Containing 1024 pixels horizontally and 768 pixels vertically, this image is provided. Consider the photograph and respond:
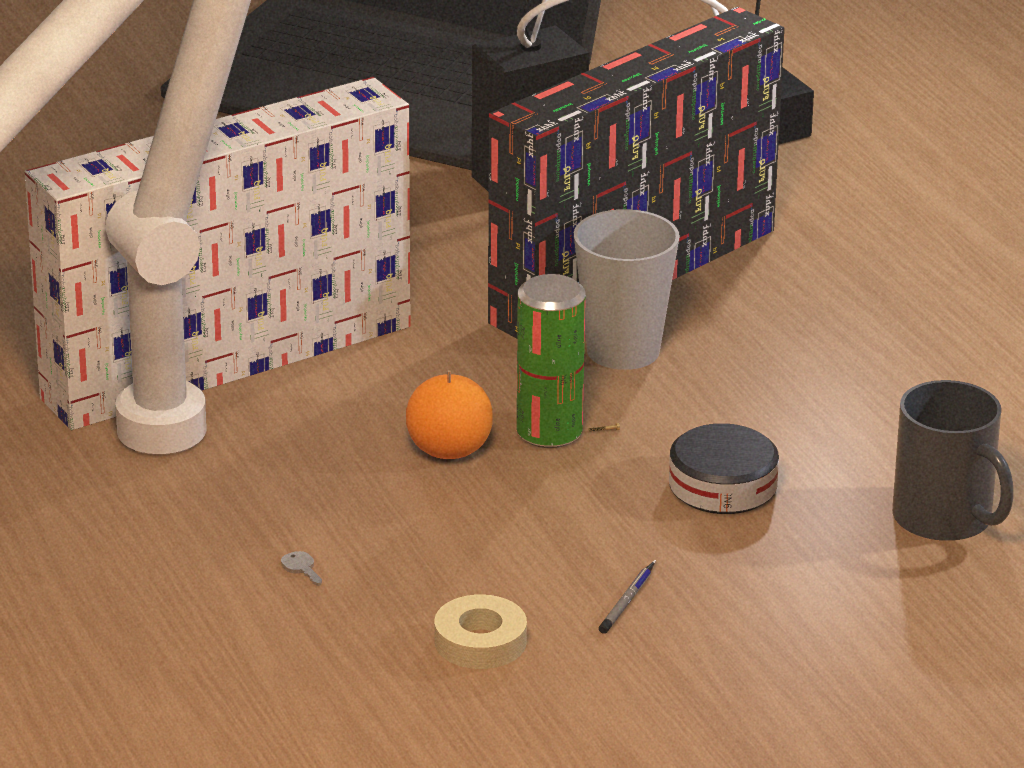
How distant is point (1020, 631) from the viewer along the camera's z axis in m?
2.742

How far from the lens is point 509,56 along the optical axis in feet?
10.649

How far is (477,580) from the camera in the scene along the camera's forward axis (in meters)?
2.793

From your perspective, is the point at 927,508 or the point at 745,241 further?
the point at 745,241

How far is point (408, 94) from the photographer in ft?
11.326

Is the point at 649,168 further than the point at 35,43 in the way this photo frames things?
Yes

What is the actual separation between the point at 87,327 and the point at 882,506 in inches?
25.24

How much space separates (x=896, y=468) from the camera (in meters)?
2.852

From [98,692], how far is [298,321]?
0.480m

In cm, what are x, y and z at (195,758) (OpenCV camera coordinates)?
(-22.2, 26.3, 260.2)

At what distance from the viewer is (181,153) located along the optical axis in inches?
111.17

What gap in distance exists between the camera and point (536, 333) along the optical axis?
9.500ft

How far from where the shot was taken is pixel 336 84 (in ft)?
11.379

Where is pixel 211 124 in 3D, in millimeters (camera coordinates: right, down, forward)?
(-229, -198, 2828)

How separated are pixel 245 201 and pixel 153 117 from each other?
1.646 feet

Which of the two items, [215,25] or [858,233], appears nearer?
[215,25]

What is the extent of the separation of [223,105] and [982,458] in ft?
3.072
